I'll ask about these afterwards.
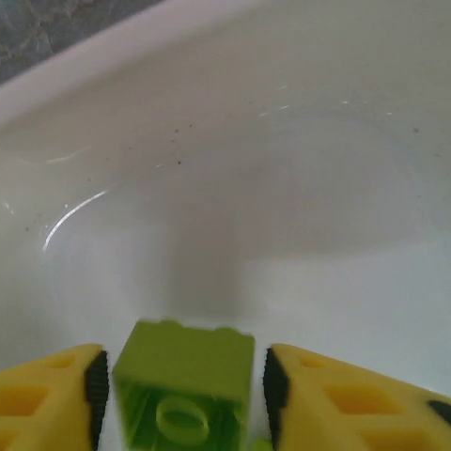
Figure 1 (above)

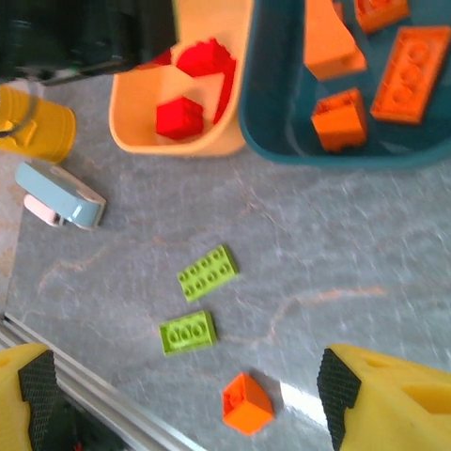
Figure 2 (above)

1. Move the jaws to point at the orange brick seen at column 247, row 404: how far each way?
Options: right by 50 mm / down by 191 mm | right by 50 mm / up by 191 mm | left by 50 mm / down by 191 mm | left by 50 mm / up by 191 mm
right by 50 mm / down by 191 mm
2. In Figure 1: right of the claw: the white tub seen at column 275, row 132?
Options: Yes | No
Yes
